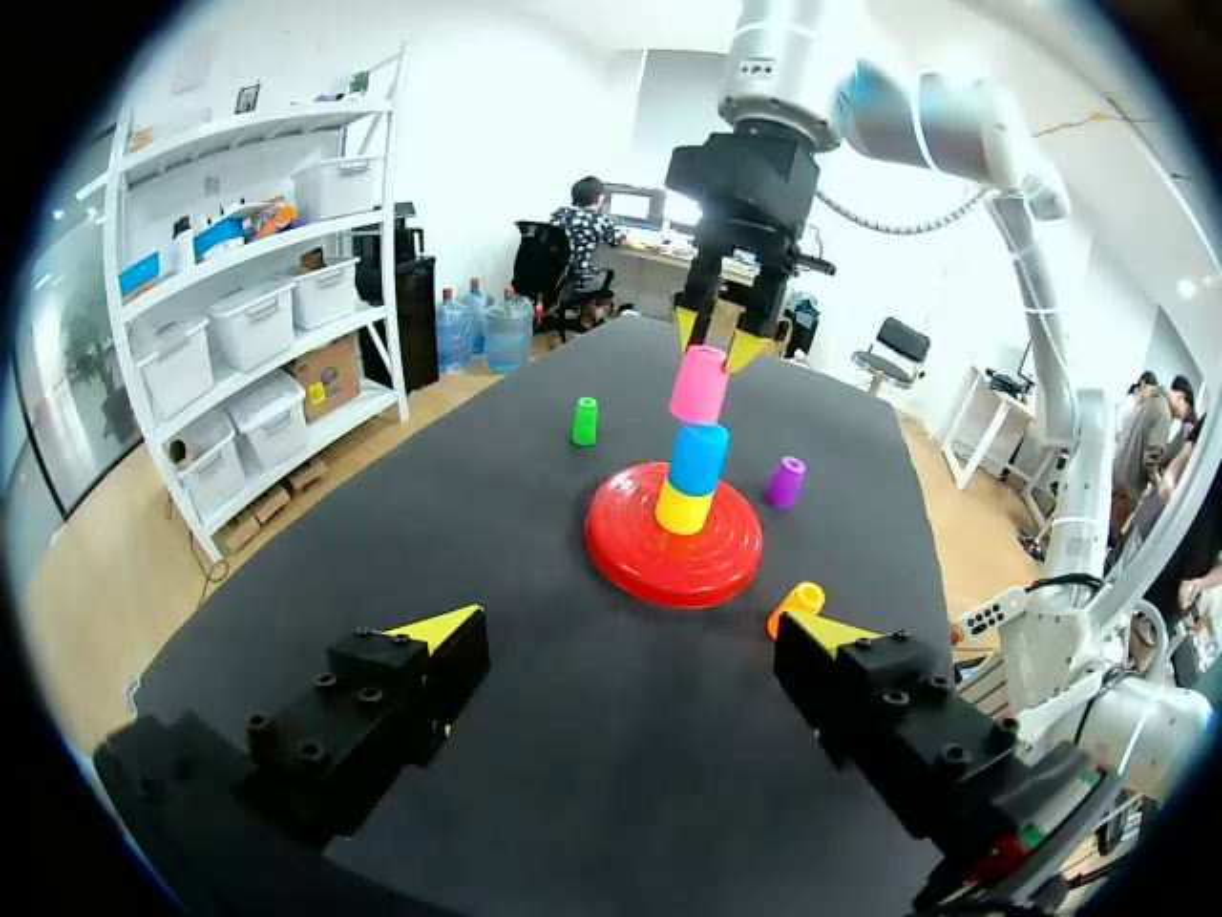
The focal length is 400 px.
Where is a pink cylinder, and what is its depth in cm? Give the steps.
Pixel: (697, 396)
Endpoints: (691, 422), (709, 346)
Apparent size = sqrt((709 - 691)^2 + (422 - 346)^2) = 78 px
Real size: about 6.2 cm
Distance = focal length * real size / apparent size = 400 * 6.2 / 78 = 31.8 cm
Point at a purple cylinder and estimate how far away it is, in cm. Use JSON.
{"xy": [791, 472], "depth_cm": 42.1}
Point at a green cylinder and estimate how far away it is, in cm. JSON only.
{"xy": [587, 405], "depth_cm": 46.5}
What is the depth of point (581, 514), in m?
0.394
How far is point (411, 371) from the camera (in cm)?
177.2
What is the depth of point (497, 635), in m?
0.274
